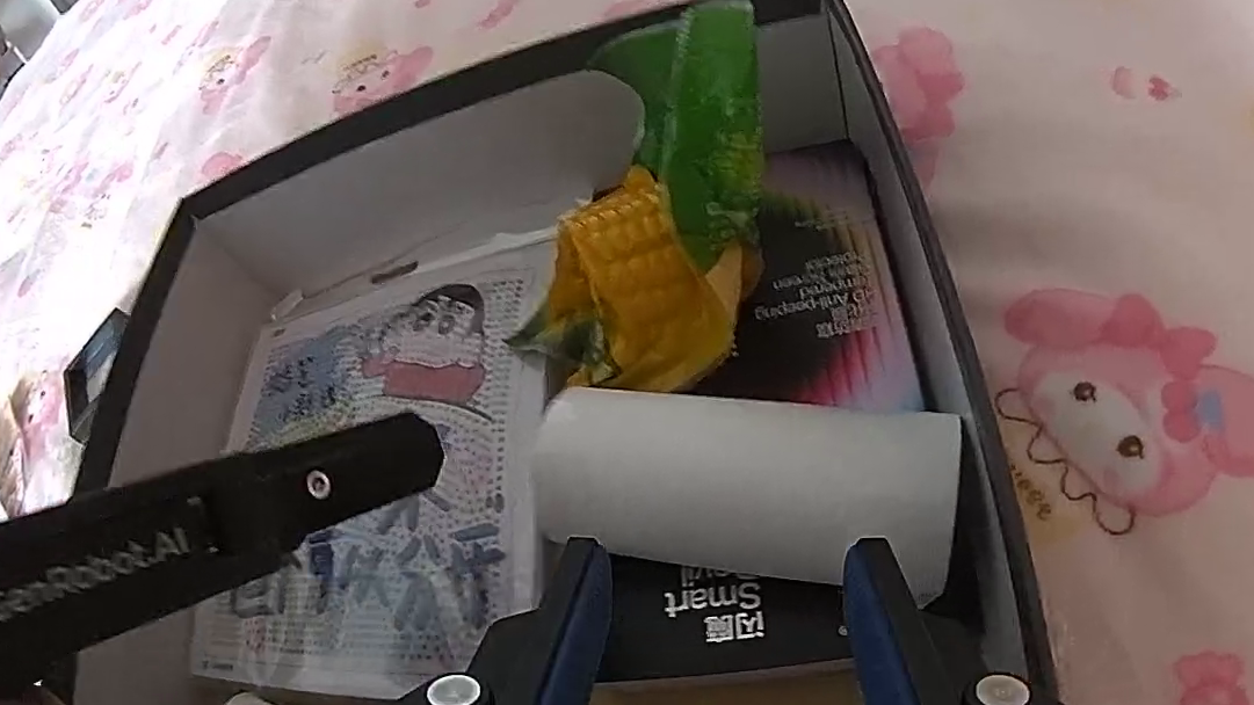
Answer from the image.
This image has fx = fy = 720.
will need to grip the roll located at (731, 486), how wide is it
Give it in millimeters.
42 mm
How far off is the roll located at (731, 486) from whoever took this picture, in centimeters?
16.4 cm
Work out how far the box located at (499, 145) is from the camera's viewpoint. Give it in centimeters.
25.9 cm
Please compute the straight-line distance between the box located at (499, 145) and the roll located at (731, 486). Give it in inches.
6.8 in
